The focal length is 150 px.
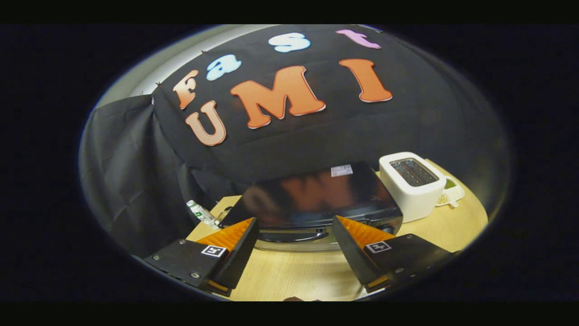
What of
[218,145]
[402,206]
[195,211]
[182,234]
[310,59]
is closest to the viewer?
[402,206]

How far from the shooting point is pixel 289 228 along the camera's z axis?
224 millimetres

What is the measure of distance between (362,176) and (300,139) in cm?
36.0

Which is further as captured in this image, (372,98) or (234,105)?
(234,105)

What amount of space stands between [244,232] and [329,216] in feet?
0.472

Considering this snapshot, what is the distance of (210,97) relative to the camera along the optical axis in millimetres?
560

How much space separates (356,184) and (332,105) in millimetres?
373

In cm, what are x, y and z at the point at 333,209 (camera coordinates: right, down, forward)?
(6.5, 7.6, 22.7)

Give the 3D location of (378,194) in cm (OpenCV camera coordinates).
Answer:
(14.3, 5.0, 21.5)

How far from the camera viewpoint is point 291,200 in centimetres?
29.6

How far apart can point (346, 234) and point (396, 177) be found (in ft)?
0.854

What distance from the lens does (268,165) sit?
0.702 meters

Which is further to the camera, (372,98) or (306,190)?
(372,98)

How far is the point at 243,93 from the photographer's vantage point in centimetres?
52.8

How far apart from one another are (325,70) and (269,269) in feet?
2.532

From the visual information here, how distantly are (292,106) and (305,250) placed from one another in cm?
55.1

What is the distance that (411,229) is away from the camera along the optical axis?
257 millimetres

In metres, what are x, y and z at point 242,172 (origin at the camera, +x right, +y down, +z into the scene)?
(-0.279, 0.021, 0.774)

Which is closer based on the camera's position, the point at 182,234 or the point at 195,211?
the point at 195,211

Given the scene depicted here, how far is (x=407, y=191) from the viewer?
0.782 ft

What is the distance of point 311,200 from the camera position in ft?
0.893

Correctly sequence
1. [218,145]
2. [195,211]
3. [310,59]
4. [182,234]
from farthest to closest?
1. [182,234]
2. [218,145]
3. [195,211]
4. [310,59]

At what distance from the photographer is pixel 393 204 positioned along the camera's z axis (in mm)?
180
